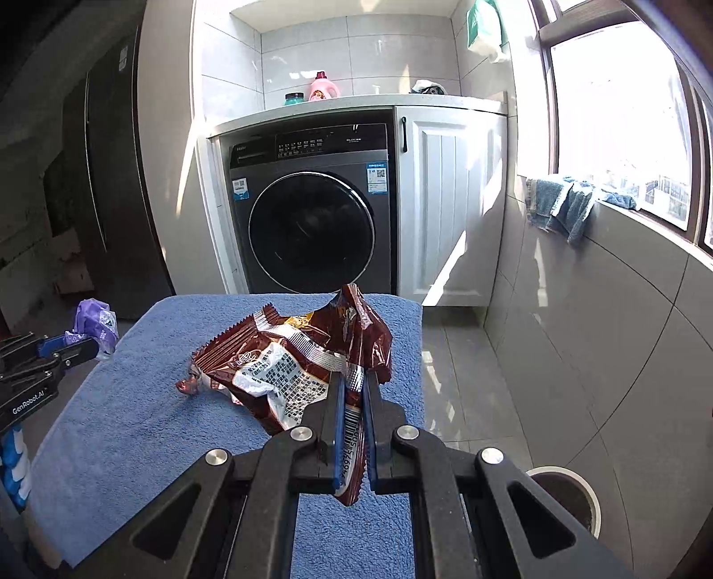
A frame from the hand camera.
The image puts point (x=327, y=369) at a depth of 5.2in.
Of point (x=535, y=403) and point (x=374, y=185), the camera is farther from point (x=374, y=185).
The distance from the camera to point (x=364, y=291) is 41.9in.
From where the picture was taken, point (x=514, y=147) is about 26.9in away.
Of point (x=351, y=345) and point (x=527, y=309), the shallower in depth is point (x=351, y=345).
